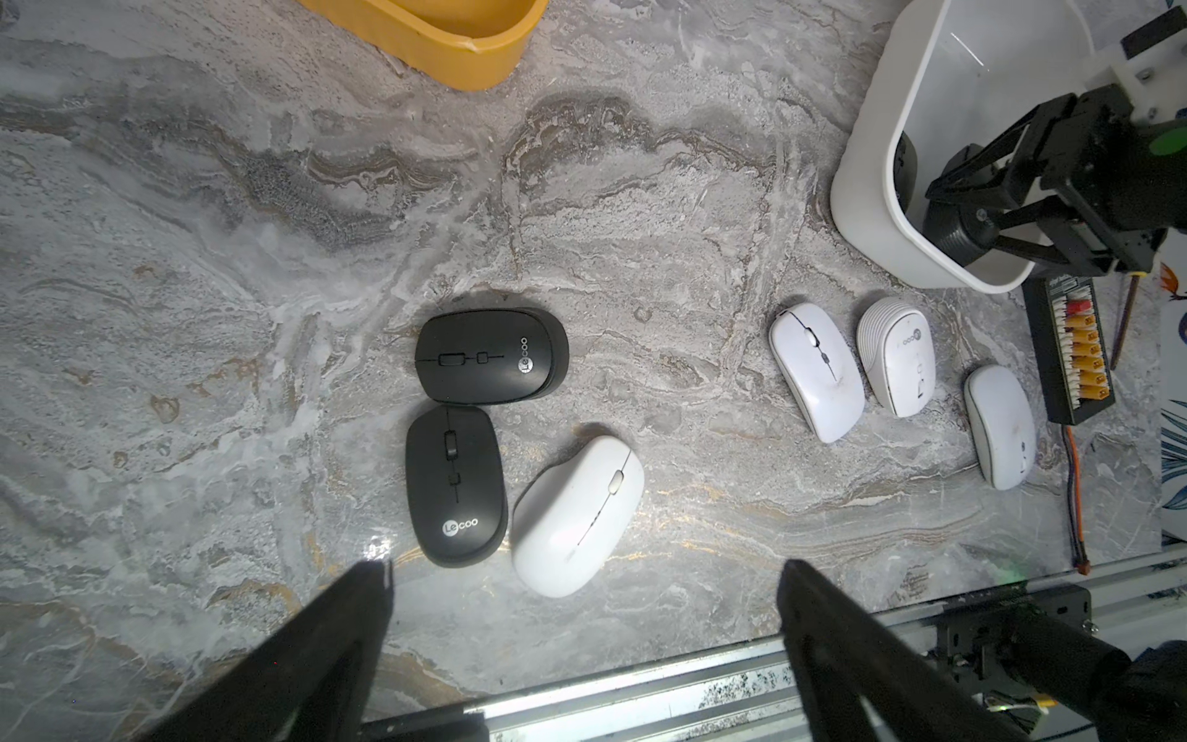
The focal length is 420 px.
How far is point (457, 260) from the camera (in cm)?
28.0
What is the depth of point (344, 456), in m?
0.264
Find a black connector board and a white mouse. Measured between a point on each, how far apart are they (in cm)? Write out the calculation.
Black connector board: at (1070, 347), depth ≈ 40.9 cm
White mouse: at (578, 514), depth ≈ 27.0 cm
Offset across the image ≈ 49.5 cm
Depth offset = 40.9 − 27.0 = 13.9 cm
Distance = √(offset across the image² + depth offset²) = √(49.5² + 13.9²) = 51.4 cm
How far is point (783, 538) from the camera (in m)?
0.346
